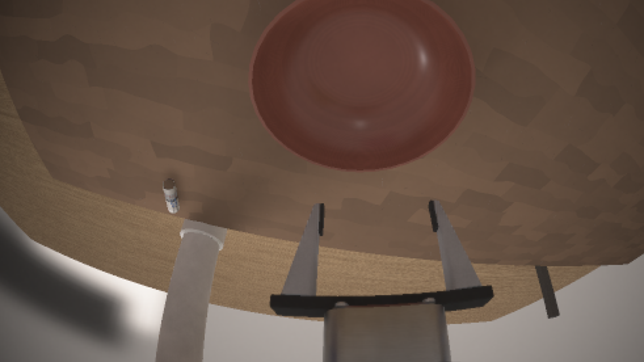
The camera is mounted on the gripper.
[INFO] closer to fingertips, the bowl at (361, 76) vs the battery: the bowl
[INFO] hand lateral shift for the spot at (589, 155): right 14 inches
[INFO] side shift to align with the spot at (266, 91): left 3 inches
